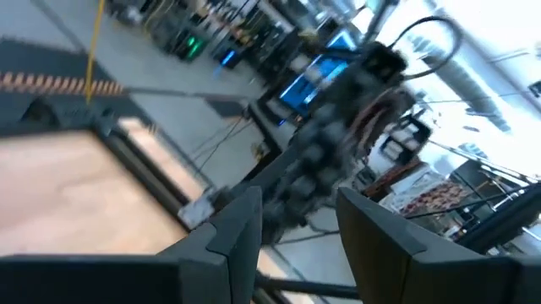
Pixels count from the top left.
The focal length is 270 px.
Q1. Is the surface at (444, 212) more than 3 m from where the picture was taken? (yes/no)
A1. Yes

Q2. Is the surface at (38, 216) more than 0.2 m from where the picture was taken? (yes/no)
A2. Yes

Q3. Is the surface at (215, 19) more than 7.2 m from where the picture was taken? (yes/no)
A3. No

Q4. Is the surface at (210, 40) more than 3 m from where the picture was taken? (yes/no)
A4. Yes

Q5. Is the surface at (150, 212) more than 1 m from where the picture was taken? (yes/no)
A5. No

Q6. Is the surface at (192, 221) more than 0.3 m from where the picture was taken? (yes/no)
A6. Yes

